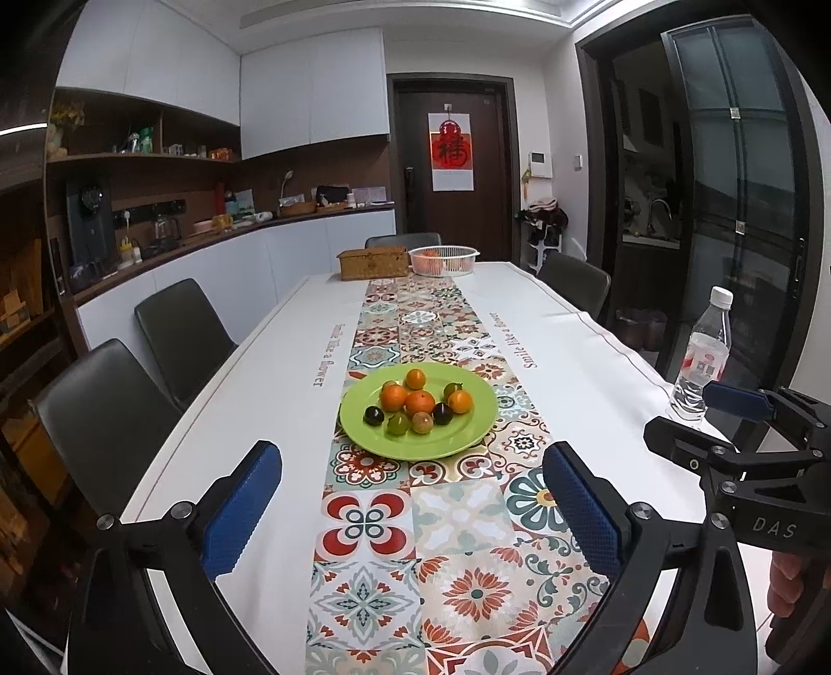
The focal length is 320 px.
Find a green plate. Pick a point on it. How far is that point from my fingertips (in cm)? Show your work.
Where the fingertips would meet: pixel (411, 435), depth ≈ 13.1 cm
Green plate: pixel (470, 433), depth ≈ 38.3 cm
Forward = object depth − fingertip depth = 38.3 − 13.1 = 25.2 cm
Right of the fingertips ≈ 7.2 cm
Down from the fingertips ≈ 6.6 cm
Total distance = √(forward² + right² + down²) = √(25.2² + 7.2² + 6.6²) = 27.0 cm
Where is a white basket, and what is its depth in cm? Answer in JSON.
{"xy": [443, 259], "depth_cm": 106.8}
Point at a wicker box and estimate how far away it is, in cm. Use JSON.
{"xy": [372, 262], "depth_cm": 112.9}
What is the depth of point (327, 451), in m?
0.391
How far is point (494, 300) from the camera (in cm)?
86.5
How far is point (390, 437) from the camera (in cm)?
40.2
